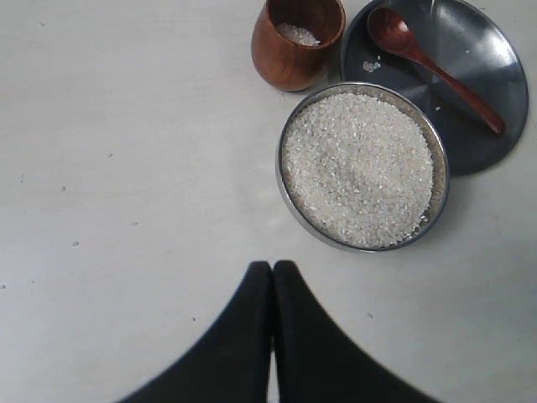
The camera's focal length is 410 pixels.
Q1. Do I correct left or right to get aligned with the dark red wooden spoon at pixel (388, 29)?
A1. right

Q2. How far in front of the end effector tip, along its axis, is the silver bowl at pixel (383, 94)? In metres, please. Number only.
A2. 0.247

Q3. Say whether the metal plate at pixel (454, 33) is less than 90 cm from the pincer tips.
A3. Yep.

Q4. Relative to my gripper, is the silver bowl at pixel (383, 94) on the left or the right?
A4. right

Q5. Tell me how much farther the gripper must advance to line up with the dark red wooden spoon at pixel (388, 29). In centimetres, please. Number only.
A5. 34.7

